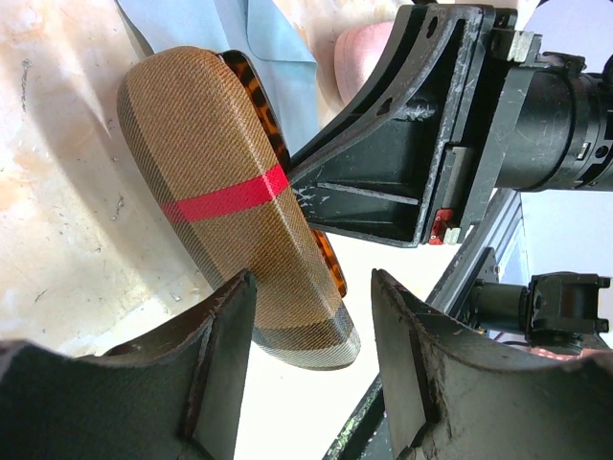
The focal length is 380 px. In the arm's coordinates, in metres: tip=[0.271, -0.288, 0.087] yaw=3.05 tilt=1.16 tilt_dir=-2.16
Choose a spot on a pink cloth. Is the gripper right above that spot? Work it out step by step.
Pink cloth: at (360, 45)
Going straight down, the gripper lands at: (313, 278)
Offset right in the image ~ 0.089 m
Offset up in the image ~ 0.151 m
Image right, in the arm's axes = (cos(yaw), sin(yaw)) = (cos(3.05), sin(3.05)) = (-0.996, 0.091)
Image up, in the arm's axes = (-sin(yaw), cos(yaw)) = (-0.091, -0.996)
Move = offset right * image right + offset up * image up = 0.089 * (-0.996, 0.091) + 0.151 * (-0.091, -0.996) = (-0.102, -0.142) m
New position = tip + move = (0.271, -0.288) + (-0.102, -0.142) = (0.169, -0.430) m
Distance to move = sqrt((-0.102)**2 + (-0.142)**2) = 0.175 m
Lined up (within 0.02 m)? 0.175 >= 0.02, so no
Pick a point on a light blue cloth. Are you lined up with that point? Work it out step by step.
Light blue cloth: at (252, 28)
Going straight down, the gripper lands at: (313, 278)
Offset right in the image ~ 0.015 m, ignoring height (the point only appears left of the landing spot because of the viewpoint)
Offset up in the image ~ 0.140 m
Image right, in the arm's axes = (cos(yaw), sin(yaw)) = (cos(3.05), sin(3.05)) = (-0.996, 0.091)
Image up, in the arm's axes = (-sin(yaw), cos(yaw)) = (-0.091, -0.996)
Move = offset right * image right + offset up * image up = 0.015 * (-0.996, 0.091) + 0.140 * (-0.091, -0.996) = (-0.028, -0.138) m
New position = tip + move = (0.271, -0.288) + (-0.028, -0.138) = (0.243, -0.426) m
Distance to move = sqrt((-0.028)**2 + (-0.138)**2) = 0.141 m
Lined up (within 0.02 m)? 0.141 >= 0.02, so no
